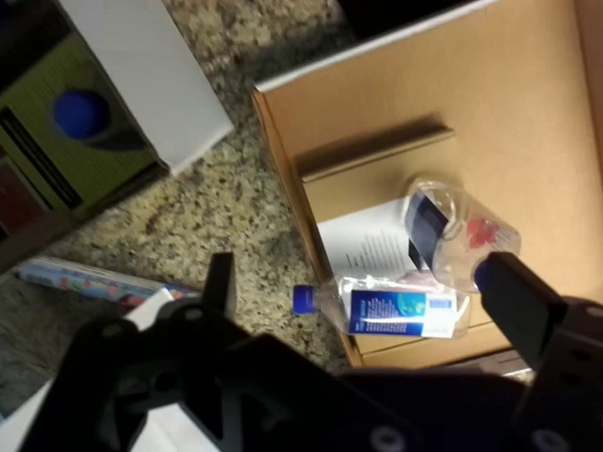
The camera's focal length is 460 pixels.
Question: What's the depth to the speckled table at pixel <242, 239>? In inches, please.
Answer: around 21.5 inches

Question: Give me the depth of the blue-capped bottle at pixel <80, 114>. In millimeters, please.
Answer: around 277 millimeters

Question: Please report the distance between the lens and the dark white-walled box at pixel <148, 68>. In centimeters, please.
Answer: around 30.2 centimeters

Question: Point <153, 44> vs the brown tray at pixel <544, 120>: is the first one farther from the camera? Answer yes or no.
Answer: no

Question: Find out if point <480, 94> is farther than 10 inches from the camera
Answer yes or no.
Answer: yes

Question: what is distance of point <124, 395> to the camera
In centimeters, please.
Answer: around 9.6 centimeters

